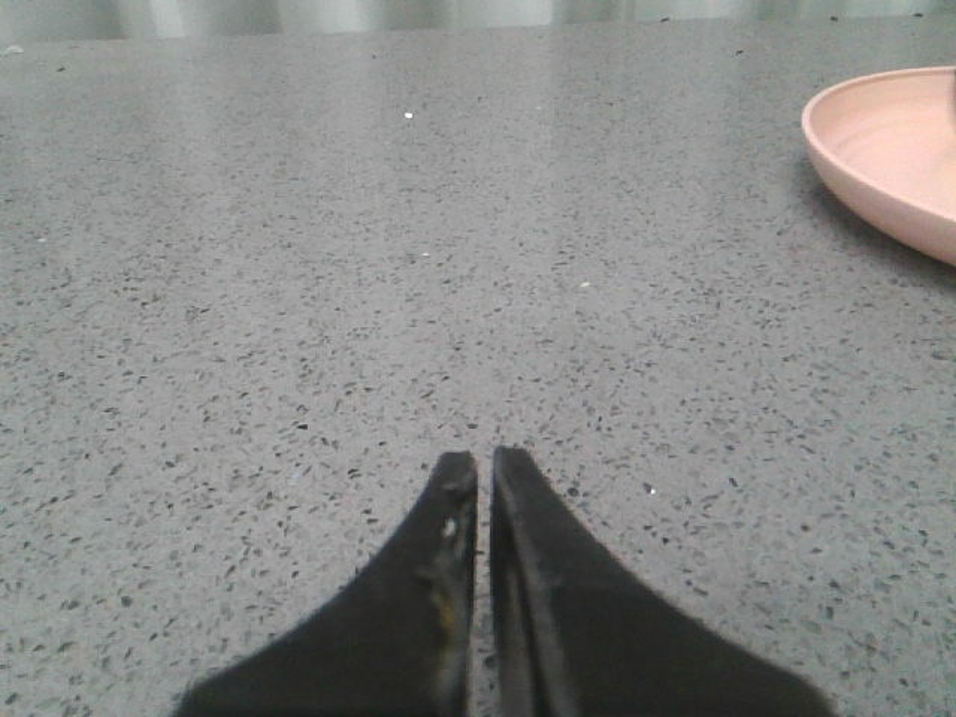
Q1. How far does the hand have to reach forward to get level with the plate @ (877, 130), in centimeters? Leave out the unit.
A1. 25.8

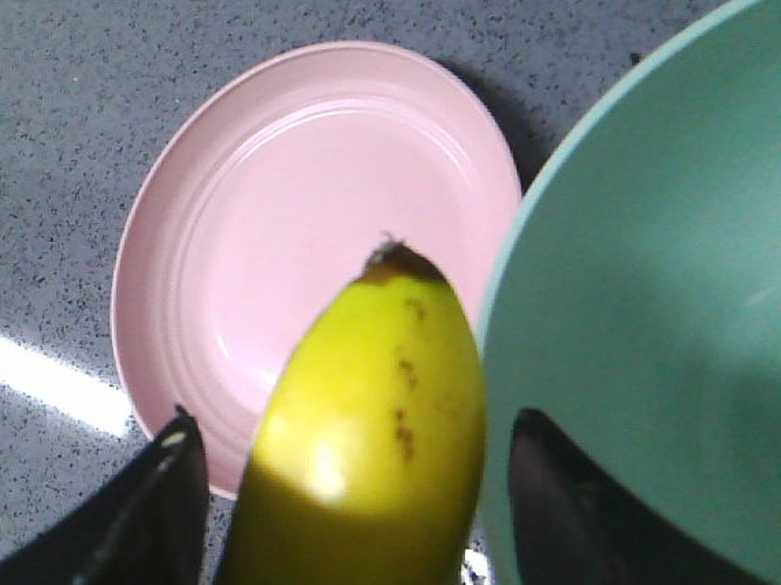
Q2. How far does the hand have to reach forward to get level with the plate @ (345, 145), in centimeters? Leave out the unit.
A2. 20.4

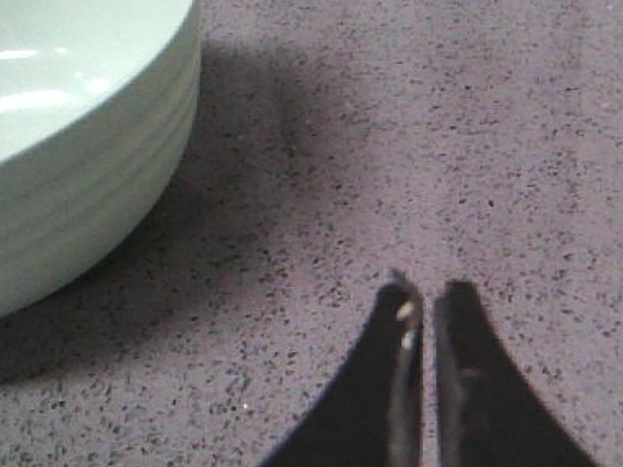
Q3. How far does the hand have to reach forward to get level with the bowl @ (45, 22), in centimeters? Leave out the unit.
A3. 25.3

